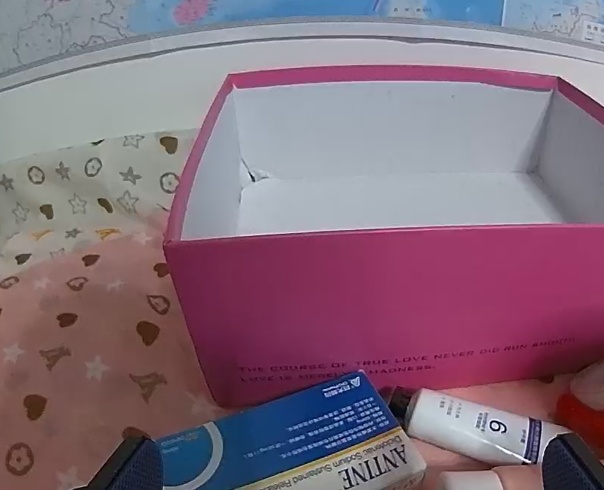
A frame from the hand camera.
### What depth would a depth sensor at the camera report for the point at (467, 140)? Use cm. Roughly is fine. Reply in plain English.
The distance from the camera to the point at (467, 140) comes out to 39 centimeters.

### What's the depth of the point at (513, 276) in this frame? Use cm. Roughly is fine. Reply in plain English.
The z-distance from the camera to the point at (513, 276) is 18 centimeters.

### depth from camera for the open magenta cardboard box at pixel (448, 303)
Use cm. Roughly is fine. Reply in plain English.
The open magenta cardboard box at pixel (448, 303) appears at a camera distance of 19 centimeters.

